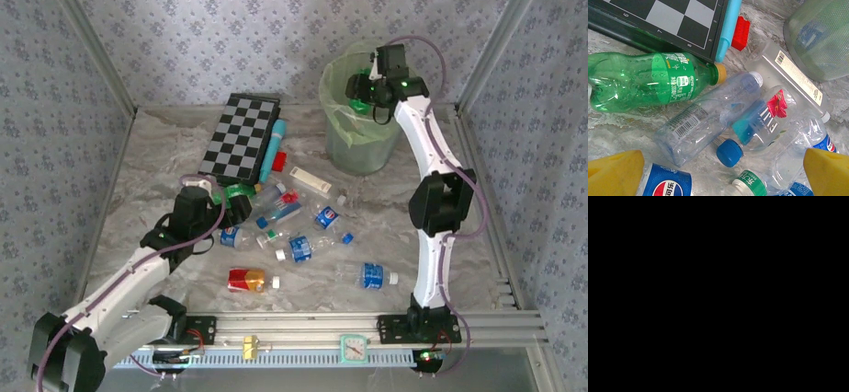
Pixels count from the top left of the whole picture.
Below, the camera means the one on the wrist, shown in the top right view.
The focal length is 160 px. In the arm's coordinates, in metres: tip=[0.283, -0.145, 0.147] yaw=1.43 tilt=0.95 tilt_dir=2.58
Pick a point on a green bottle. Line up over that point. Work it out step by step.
Green bottle: pixel (649, 81)
Going straight down, the gripper lands at: (680, 160)
Offset right in the image: about -0.042 m
Offset up in the image: about 0.072 m
Image right, in the arm's axes = (cos(yaw), sin(yaw)) = (cos(1.43), sin(1.43)) = (0.140, 0.990)
Image up, in the arm's axes = (-sin(yaw), cos(yaw)) = (-0.990, 0.140)
Move = offset right * image right + offset up * image up = -0.042 * (0.140, 0.990) + 0.072 * (-0.990, 0.140) = (-0.077, -0.032) m
Goal = tip + move = (0.283, -0.145) + (-0.077, -0.032) = (0.206, -0.177) m
Length of the move = sqrt((-0.077)^2 + (-0.032)^2) = 0.083 m
Lined up to begin with (within 0.02 m)? 0.083 >= 0.02, so no
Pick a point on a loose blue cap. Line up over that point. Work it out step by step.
Loose blue cap: pixel (729, 153)
Going straight down, the gripper lands at: (680, 160)
Offset right in the image: about 0.061 m
Offset up in the image: about 0.009 m
Image right, in the arm's axes = (cos(yaw), sin(yaw)) = (cos(1.43), sin(1.43)) = (0.140, 0.990)
Image up, in the arm's axes = (-sin(yaw), cos(yaw)) = (-0.990, 0.140)
Move = offset right * image right + offset up * image up = 0.061 * (0.140, 0.990) + 0.009 * (-0.990, 0.140) = (0.000, 0.062) m
Goal = tip + move = (0.283, -0.145) + (0.000, 0.062) = (0.283, -0.083) m
Length of the move = sqrt(0.000^2 + 0.062^2) = 0.062 m
Lined up to begin with (within 0.02 m)? 0.062 >= 0.02, so no
